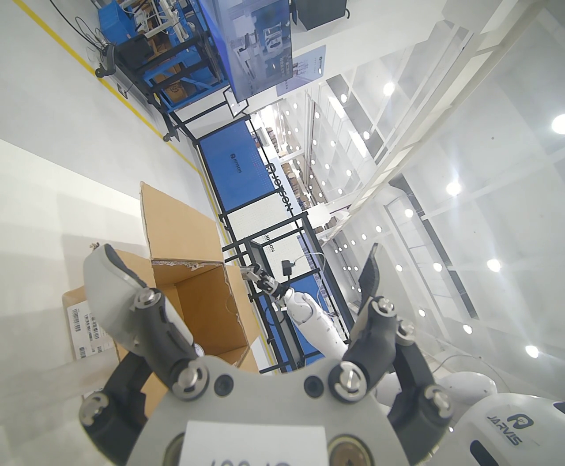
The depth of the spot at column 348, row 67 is 3.52 metres.
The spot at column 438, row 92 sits 3.79 metres from the camera.
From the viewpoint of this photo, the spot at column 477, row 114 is 3.95 metres away.
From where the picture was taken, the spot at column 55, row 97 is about 1.16 metres away.
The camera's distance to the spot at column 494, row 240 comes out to 3.93 metres.
